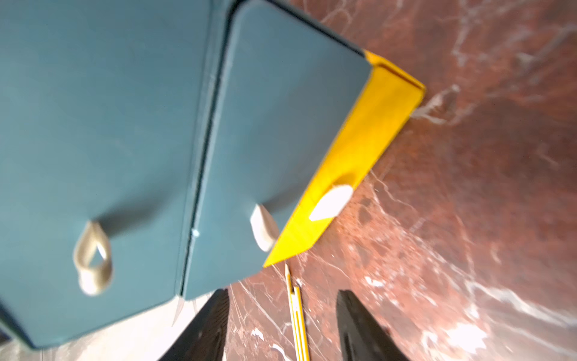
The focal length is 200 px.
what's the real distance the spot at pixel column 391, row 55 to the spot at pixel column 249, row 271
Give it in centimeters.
approx. 21.0 cm
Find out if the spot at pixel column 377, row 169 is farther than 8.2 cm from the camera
yes
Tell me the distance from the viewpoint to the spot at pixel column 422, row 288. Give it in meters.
approx. 0.157 m
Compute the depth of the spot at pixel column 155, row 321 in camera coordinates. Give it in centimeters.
approx. 52.6 cm
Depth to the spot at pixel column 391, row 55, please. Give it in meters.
approx. 0.164 m
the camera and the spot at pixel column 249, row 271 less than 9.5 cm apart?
no
